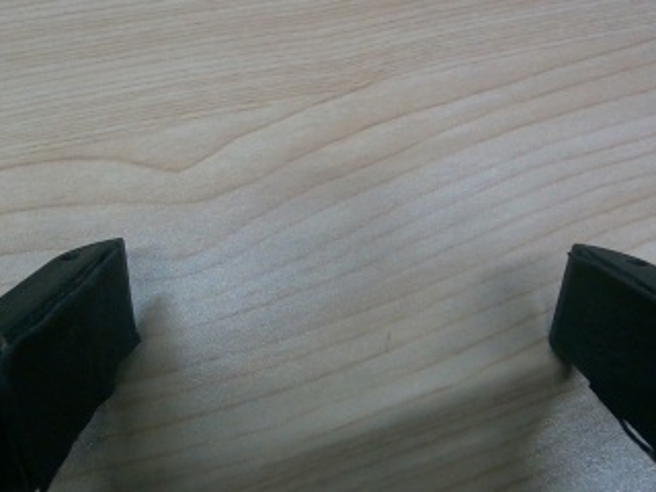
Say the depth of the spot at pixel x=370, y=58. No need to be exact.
Roughly 139 mm.
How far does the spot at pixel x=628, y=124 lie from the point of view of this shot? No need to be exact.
Roughly 133 mm.
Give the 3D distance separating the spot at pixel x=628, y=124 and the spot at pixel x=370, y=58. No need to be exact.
Roughly 77 mm.
